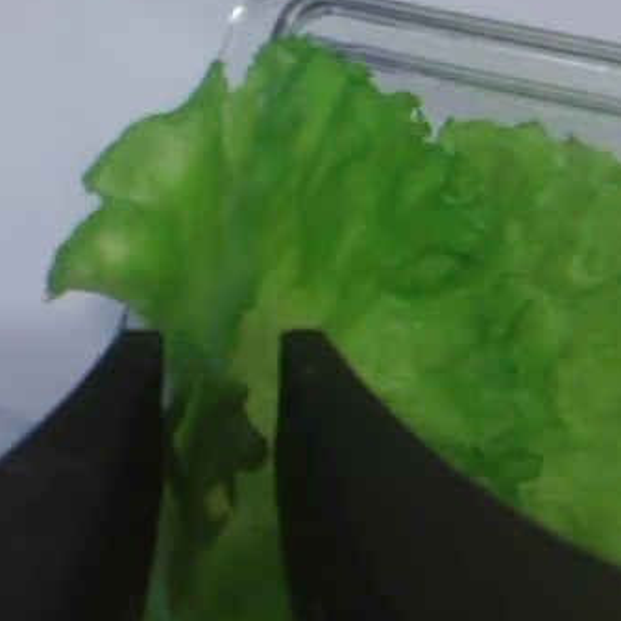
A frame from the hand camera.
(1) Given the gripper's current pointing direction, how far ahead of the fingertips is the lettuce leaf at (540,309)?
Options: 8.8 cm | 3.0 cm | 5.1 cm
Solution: 5.1 cm
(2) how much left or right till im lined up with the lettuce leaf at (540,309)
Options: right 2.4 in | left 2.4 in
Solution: right 2.4 in
